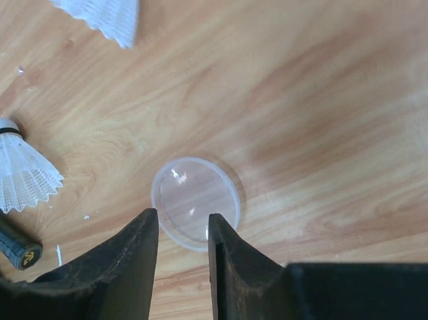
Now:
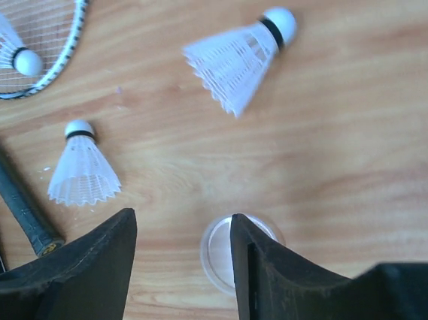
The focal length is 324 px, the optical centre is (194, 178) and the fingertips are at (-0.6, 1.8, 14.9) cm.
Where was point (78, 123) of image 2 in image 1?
out of view
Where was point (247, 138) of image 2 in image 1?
[157, 69]
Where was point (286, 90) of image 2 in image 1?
out of view
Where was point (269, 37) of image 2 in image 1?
out of view
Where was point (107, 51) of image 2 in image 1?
out of view
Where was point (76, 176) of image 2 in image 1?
[17, 177]
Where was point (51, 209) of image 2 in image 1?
[18, 218]
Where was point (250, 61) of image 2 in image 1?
out of view
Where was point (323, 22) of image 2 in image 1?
out of view
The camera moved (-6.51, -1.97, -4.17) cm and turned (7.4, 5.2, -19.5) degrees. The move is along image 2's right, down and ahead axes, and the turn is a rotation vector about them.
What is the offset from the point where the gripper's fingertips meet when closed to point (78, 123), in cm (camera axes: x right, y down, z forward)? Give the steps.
In image 1: out of view, so can't triangulate
Depth by eye ≈ 31.0 cm
Right of the camera = (x - centre x) * depth / focal length = (78 - 194) * 31.0 / 324 = -11.1 cm
Down from the camera = (y - centre y) * depth / focal length = (123 - 178) * 31.0 / 324 = -5.3 cm
Offset = (right, down, depth) - fingertips = (-11.1, -5.3, 31.0) - (-0.6, 1.8, 14.9) = (-10.5, -7.1, 16.1) cm
If I closed now, would that point be between the fingertips? no
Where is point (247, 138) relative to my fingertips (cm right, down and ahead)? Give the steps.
In image 1: (157, 69)
Lens distortion: small
Corrected for the turn = (157, 69) rotated by (-7.4, -5.2, 19.5) degrees = (160, 102)
Shift in x = 160 - 247 = -87 px
Pixels from centre = 160 - 194 = -34 px
Depth = (focal length * move right - pixels from centre * move ahead) / shift = (324 * (-6.51) - (-34) * (-4.17)) / (-87) = (-2109.24 - 141.78) / (-87) = -2251.02 / (-87) = 25.9 cm
Right of the camera = (x - centre x) * depth / focal length = (247 - 194) * 25.9 / 324 = 4.2 cm
Down from the camera = (y - centre y) * depth / focal length = (138 - 178) * 25.9 / 324 = -3.2 cm
Offset = (right, down, depth) - fingertips = (4.2, -3.2, 25.9) - (-0.6, 1.8, 14.9) = (4.8, -5.0, 11.0) cm
If I closed now, would that point be between the fingertips? no
